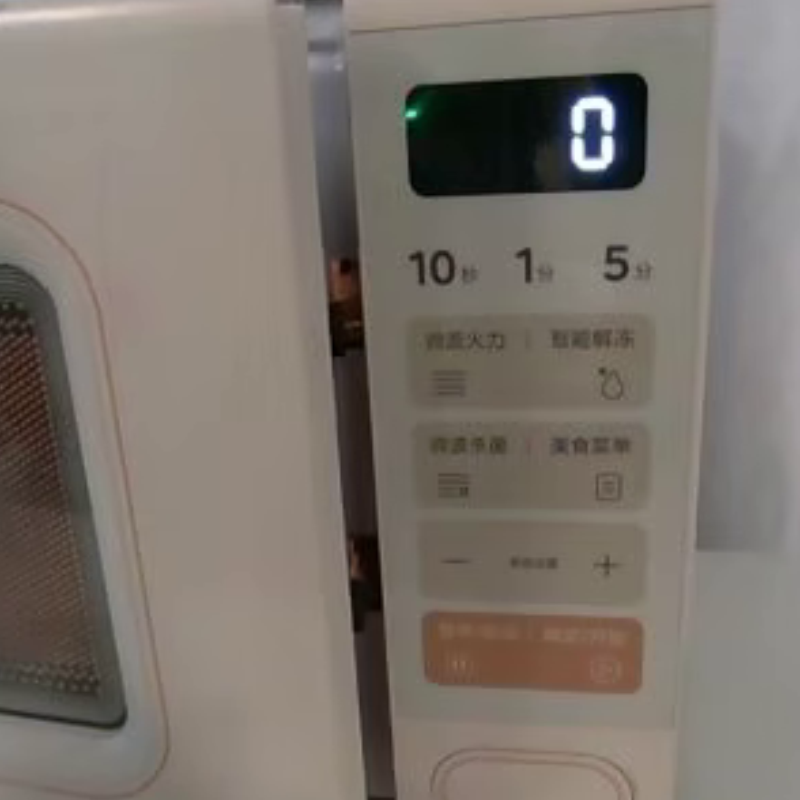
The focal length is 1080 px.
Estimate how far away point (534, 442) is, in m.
0.263
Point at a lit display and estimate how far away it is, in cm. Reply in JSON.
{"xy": [523, 142], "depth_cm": 23.5}
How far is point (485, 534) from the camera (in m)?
0.276
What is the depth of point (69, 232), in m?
0.223
